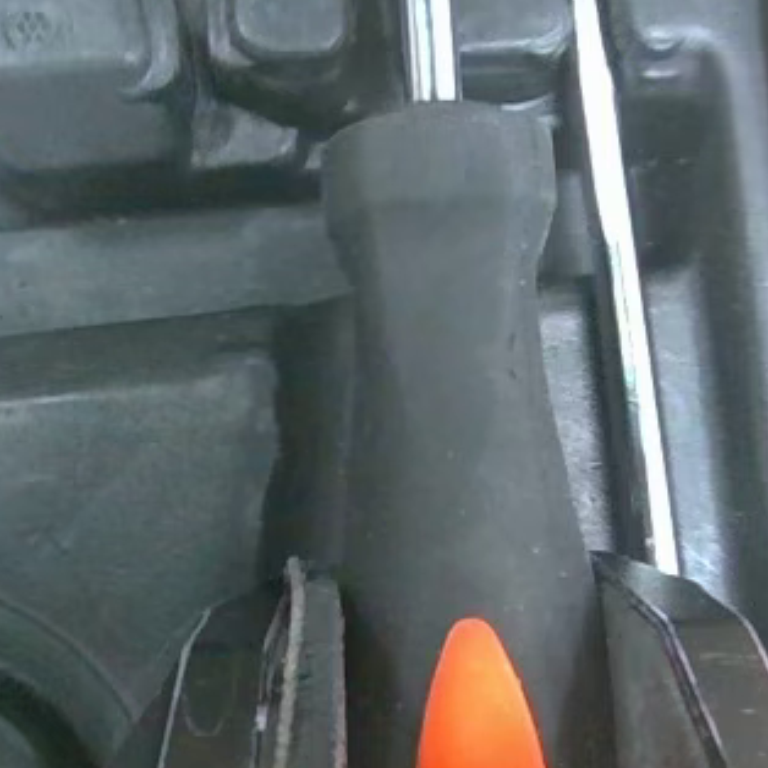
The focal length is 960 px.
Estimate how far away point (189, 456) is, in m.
0.106
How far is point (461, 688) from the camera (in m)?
0.077
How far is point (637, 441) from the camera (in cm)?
11.4
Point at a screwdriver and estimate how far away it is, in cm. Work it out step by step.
Location: (470, 598)
Endpoints: (349, 482), (564, 473)
Size in pixels = √((564 - 349)² + (482 - 473)²) = 215 px
Physical size ≈ 1.9 cm
Depth = focal length × physical size / size in pixels = 960 × 1.9 / 215 = 8.5 cm
